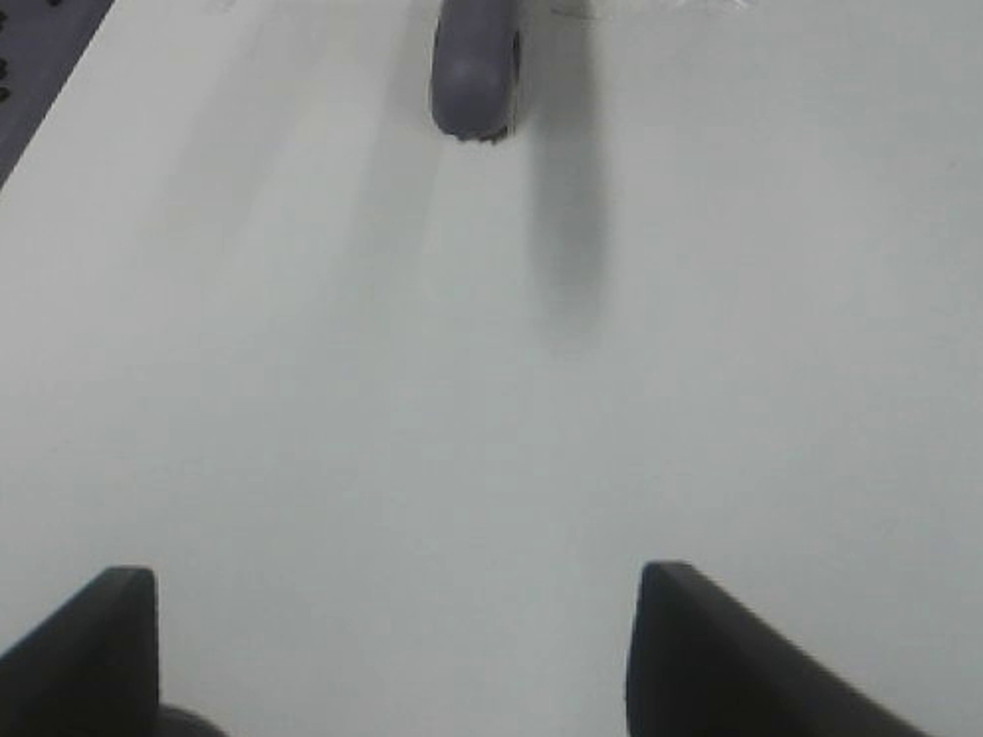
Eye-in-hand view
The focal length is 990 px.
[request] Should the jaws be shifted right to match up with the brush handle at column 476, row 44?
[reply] Yes
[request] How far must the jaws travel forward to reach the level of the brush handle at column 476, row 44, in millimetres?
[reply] That'd be 224 mm.
